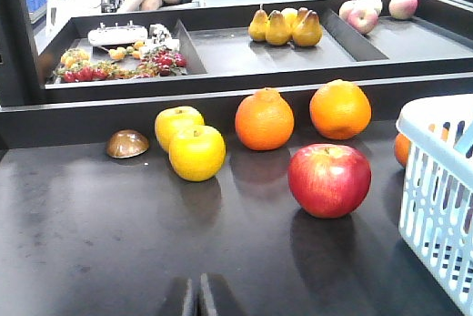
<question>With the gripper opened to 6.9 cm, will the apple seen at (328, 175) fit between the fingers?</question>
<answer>no</answer>
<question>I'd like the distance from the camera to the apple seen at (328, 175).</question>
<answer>around 52.0 cm</answer>
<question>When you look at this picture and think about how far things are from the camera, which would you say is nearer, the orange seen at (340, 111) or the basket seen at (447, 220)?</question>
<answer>the basket</answer>
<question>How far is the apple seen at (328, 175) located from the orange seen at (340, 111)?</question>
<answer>around 22.3 cm</answer>
